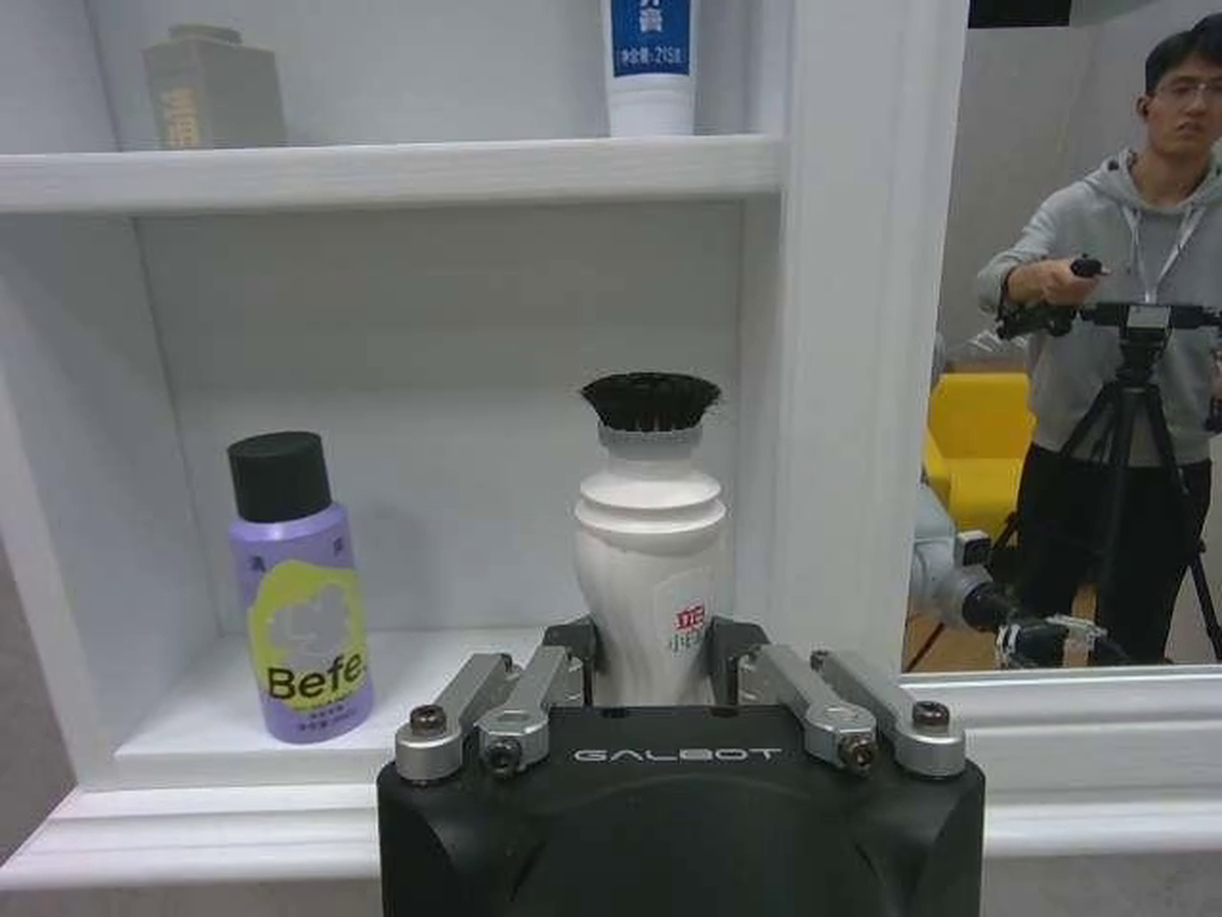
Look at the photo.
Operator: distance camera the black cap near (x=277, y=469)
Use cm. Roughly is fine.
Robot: Close to 28 cm.
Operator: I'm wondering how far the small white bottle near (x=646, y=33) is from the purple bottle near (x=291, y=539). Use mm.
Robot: That's roughly 222 mm.
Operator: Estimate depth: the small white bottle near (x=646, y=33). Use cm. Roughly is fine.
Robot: Somewhere near 26 cm.
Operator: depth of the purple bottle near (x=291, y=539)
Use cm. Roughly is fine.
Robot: Depth: 28 cm.
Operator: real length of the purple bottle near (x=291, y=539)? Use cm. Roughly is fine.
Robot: Maybe 12 cm.
